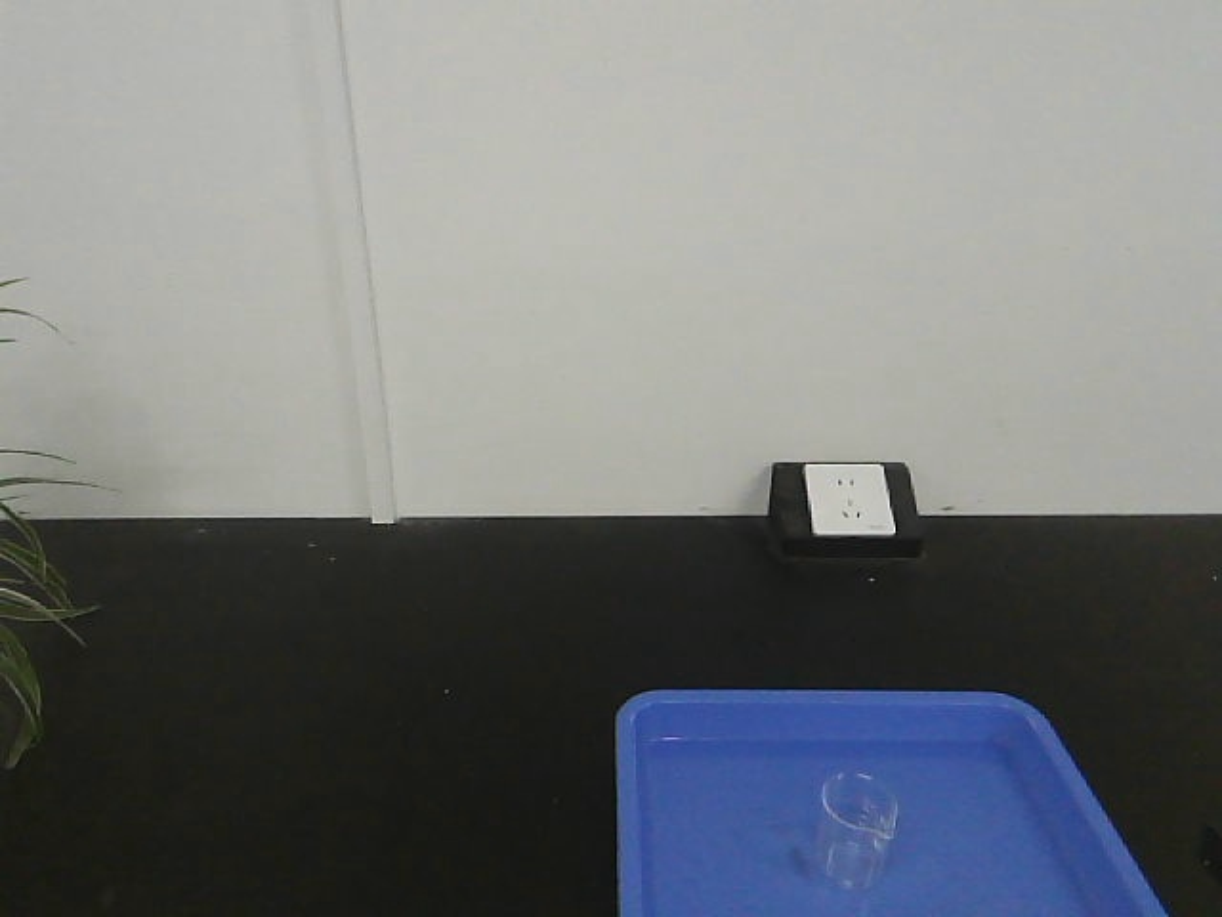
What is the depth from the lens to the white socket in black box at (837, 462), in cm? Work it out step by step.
Edges: (772, 463), (902, 461)
True size ~ 14.3 cm
Apparent size = sqrt((902 - 772)**2 + (463 - 461)**2) = 130 px
Focal length ~ 940 px
Depth = focal length * true size / apparent size = 940 * 14.3 / 130 = 103.4 cm
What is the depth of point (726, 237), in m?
0.94
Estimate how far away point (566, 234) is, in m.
0.94
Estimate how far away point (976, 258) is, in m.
0.96
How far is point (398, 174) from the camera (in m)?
0.91
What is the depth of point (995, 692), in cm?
75.2
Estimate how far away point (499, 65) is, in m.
0.87
